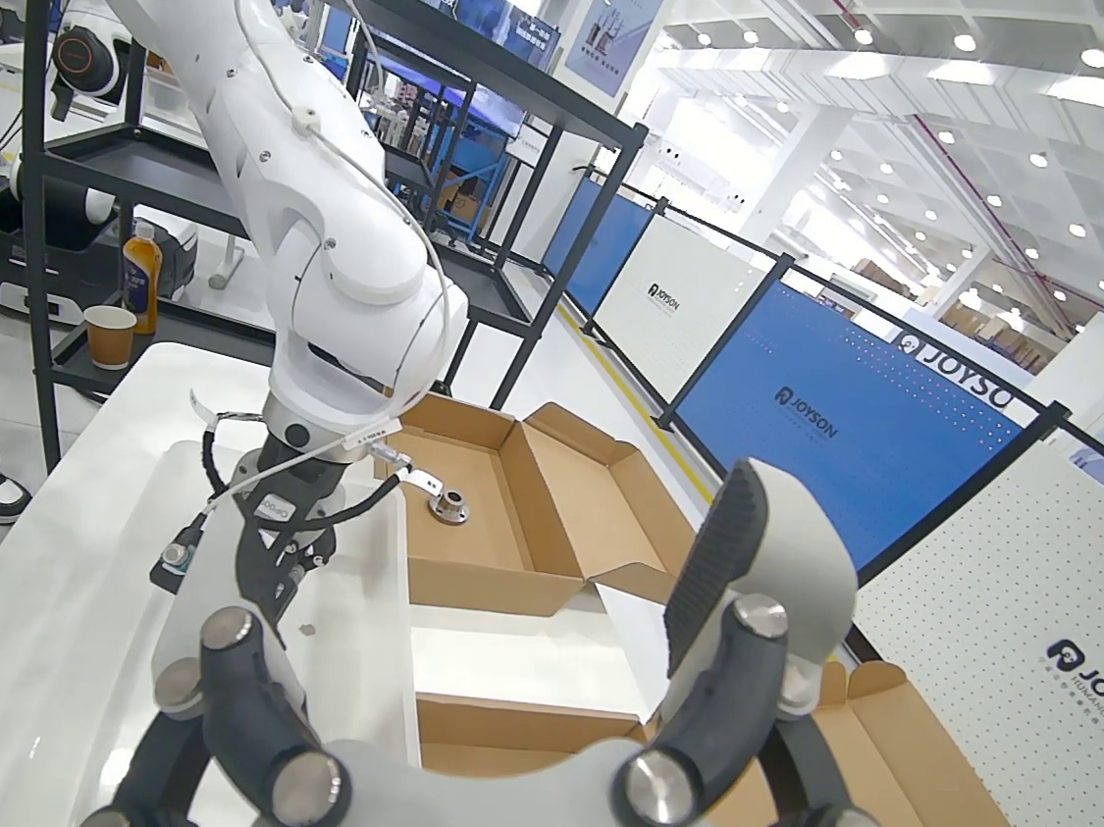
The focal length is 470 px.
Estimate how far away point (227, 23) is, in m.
0.250
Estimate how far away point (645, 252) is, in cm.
286.0
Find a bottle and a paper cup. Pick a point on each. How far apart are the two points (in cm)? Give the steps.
Bottle: pixel (141, 256), depth ≈ 73.6 cm
Paper cup: pixel (111, 328), depth ≈ 69.2 cm
Offset in the image plane ≈ 12.6 cm
Depth offset = 73.6 - 69.2 = 4.4 cm
Distance = √(offset in the image plane² + depth offset²) = √(12.6² + 4.4²) = 13.3 cm
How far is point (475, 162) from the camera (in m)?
2.315
